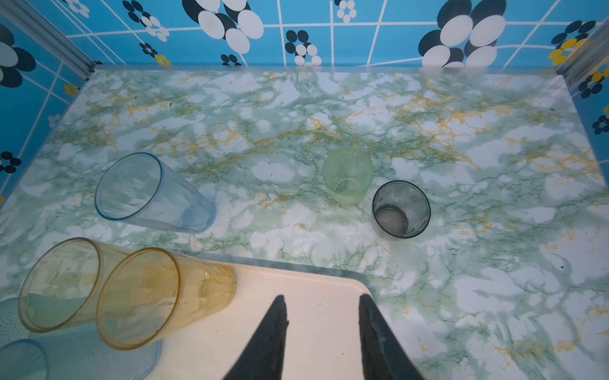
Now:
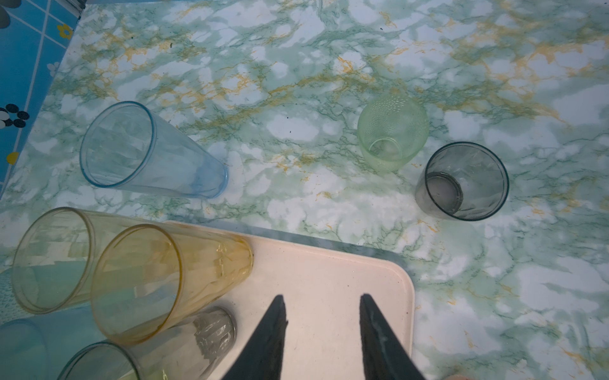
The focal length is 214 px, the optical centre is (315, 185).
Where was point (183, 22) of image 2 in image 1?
[183, 86]
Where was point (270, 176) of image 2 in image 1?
[253, 212]
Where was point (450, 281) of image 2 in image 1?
[403, 294]
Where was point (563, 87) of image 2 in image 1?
[473, 141]
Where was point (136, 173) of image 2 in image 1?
[144, 208]
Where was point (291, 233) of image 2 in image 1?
[271, 260]
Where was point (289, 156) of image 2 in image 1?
[270, 194]
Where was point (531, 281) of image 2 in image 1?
[465, 289]
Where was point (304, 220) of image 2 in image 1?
[281, 249]
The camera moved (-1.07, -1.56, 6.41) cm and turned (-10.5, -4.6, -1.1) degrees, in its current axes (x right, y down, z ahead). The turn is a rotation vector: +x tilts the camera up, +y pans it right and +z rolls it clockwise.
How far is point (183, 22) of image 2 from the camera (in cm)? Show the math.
In image 1: (183, 86)
Lens distortion: small, but non-square pixels can throw off triangulation
Depth ≈ 43.4 cm
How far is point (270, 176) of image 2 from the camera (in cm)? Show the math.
In image 1: (253, 212)
Lens distortion: small
Corrected for the turn = (253, 212) rotated by (10.5, 4.6, 1.1) degrees = (271, 171)
Disparity in y = 171 - 176 = -5 px, too small to triangulate
Depth ≈ 32.8 cm
